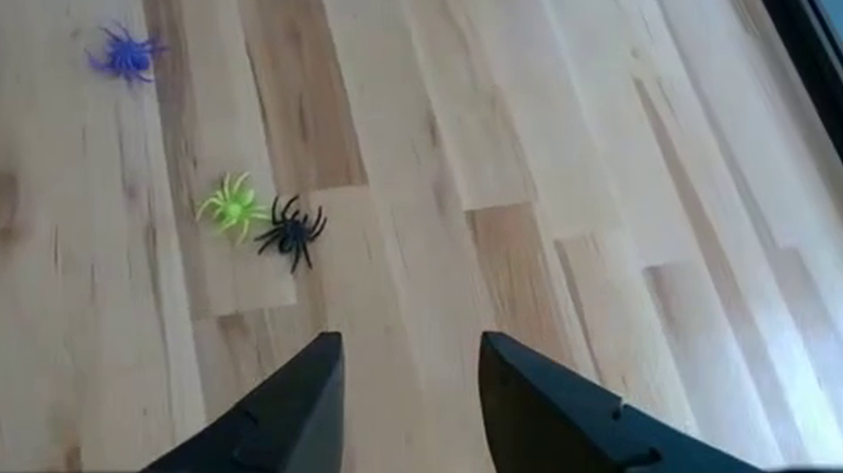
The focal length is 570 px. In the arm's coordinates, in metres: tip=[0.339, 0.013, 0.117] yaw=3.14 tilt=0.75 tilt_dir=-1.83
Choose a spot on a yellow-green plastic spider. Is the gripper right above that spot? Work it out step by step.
Yellow-green plastic spider: at (238, 212)
Where the gripper would land: (320, 413)
Gap right in the picture: about -0.039 m
Gap up in the picture: about 0.083 m
Picture right, in the arm's axes = (cos(yaw), sin(yaw)) = (cos(3.14), sin(3.14)) = (-1.000, 0.002)
Picture up, in the arm's axes = (-sin(yaw), cos(yaw)) = (-0.002, -1.000)
Move = gap right * picture right + gap up * picture up = -0.039 * (-1.000, 0.002) + 0.083 * (-0.002, -1.000) = (0.039, -0.083) m
New position = tip + move = (0.339, 0.013) + (0.039, -0.083) = (0.378, -0.070) m
Distance to move = sqrt(0.039^2 + (-0.083)^2) = 0.092 m
Lined up (within 0.02 m)? 0.092 >= 0.02, so no
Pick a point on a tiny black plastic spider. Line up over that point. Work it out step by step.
Tiny black plastic spider: at (292, 233)
Where the gripper would land: (320, 413)
Gap right in the picture: about -0.015 m
Gap up in the picture: about 0.076 m
Picture right, in the arm's axes = (cos(yaw), sin(yaw)) = (cos(3.14), sin(3.14)) = (-1.000, 0.002)
Picture up, in the arm's axes = (-sin(yaw), cos(yaw)) = (-0.002, -1.000)
Move = gap right * picture right + gap up * picture up = -0.015 * (-1.000, 0.002) + 0.076 * (-0.002, -1.000) = (0.015, -0.076) m
New position = tip + move = (0.339, 0.013) + (0.015, -0.076) = (0.354, -0.063) m
Distance to move = sqrt(0.015^2 + (-0.076)^2) = 0.077 m
Lined up to begin with (within 0.02 m)? 0.077 >= 0.02, so no
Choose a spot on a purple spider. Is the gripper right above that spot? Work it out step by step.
Purple spider: at (130, 56)
Where the gripper would land: (320, 413)
Gap right in the picture: about -0.092 m
Gap up in the picture: about 0.152 m
Picture right, in the arm's axes = (cos(yaw), sin(yaw)) = (cos(3.14), sin(3.14)) = (-1.000, 0.002)
Picture up, in the arm's axes = (-sin(yaw), cos(yaw)) = (-0.002, -1.000)
Move = gap right * picture right + gap up * picture up = -0.092 * (-1.000, 0.002) + 0.152 * (-0.002, -1.000) = (0.092, -0.152) m
New position = tip + move = (0.339, 0.013) + (0.092, -0.152) = (0.431, -0.139) m
Distance to move = sqrt(0.092^2 + (-0.152)^2) = 0.178 m
Lined up (within 0.02 m)? 0.178 >= 0.02, so no
